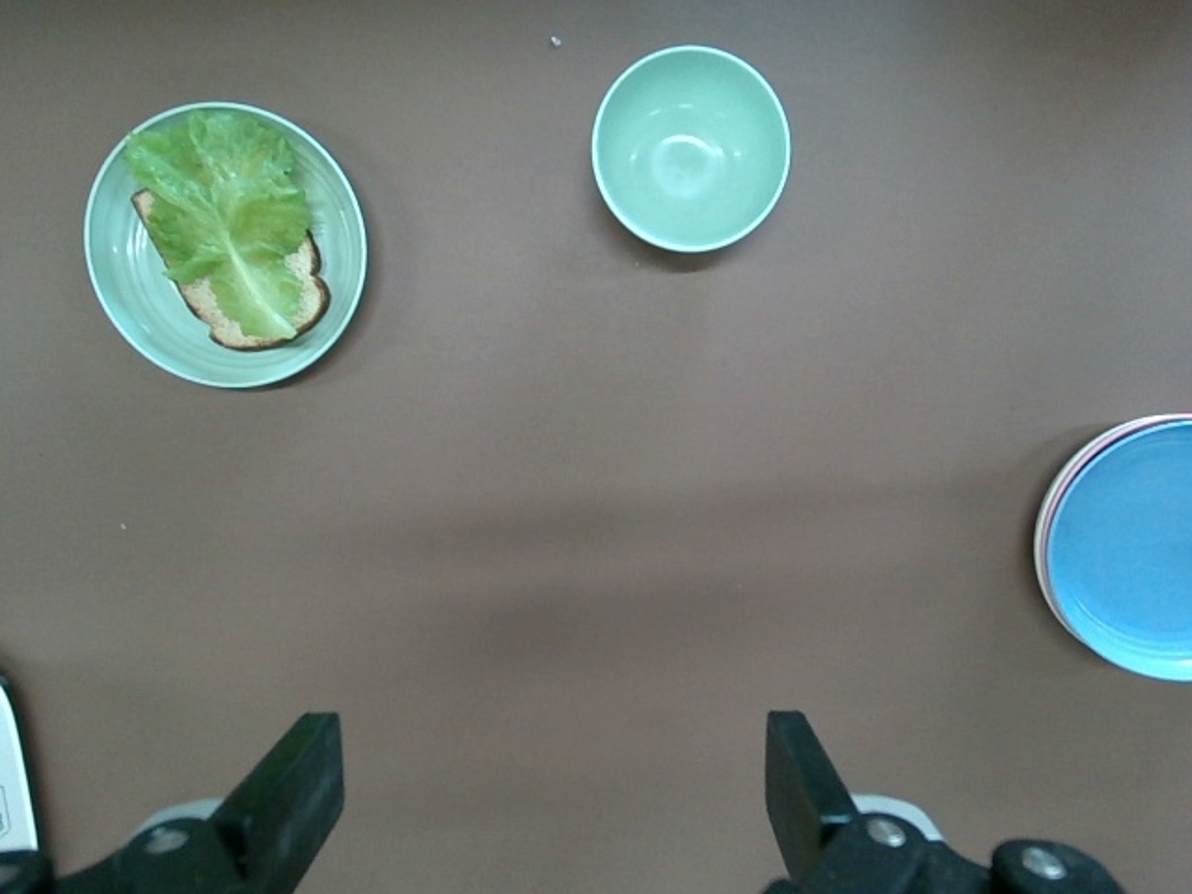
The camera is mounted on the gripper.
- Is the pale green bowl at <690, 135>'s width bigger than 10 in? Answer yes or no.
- no
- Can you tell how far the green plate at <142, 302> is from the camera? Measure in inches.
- The depth is 20.9 in.
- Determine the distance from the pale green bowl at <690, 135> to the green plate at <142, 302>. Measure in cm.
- Just about 42.2 cm.
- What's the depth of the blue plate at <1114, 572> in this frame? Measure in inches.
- It's roughly 22.7 in from the lens.
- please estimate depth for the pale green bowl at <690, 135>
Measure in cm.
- 52.2 cm, roughly.
